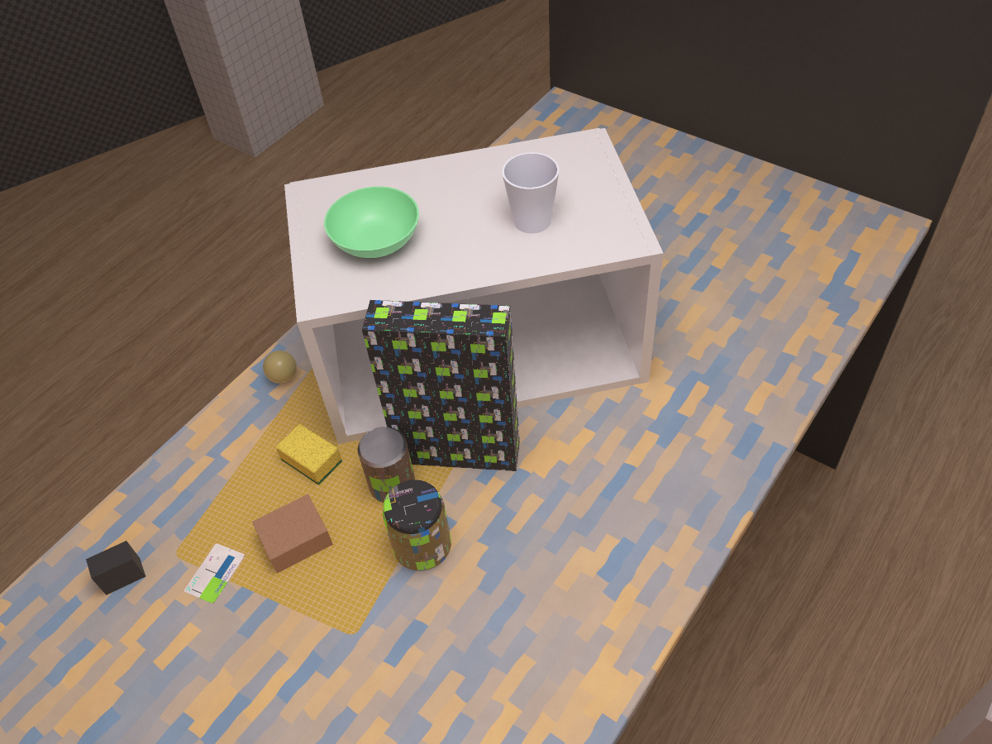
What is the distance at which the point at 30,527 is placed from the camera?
2.470m

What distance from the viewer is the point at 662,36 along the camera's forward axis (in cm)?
185.1

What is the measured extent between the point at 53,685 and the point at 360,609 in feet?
1.430

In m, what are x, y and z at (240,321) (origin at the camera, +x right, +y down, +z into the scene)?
(-0.806, -0.160, 2.903)

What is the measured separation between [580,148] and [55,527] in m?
1.811

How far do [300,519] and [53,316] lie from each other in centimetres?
198.7

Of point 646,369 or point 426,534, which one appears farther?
point 646,369

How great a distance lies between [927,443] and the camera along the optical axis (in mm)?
2469

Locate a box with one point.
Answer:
(446, 380)

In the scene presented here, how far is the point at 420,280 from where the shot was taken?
132.4 cm

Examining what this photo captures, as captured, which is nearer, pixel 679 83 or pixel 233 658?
pixel 233 658

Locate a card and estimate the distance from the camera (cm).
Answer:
(214,573), 138.2 cm

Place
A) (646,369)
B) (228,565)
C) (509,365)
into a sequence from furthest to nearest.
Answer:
1. (646,369)
2. (228,565)
3. (509,365)

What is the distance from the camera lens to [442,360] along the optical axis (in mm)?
1265

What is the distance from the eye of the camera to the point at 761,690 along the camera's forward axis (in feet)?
6.836

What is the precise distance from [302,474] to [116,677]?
1.290 ft

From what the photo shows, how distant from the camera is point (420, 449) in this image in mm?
1446

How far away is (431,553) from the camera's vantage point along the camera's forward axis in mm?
1329

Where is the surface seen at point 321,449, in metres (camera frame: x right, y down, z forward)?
(-0.278, 0.123, 1.467)
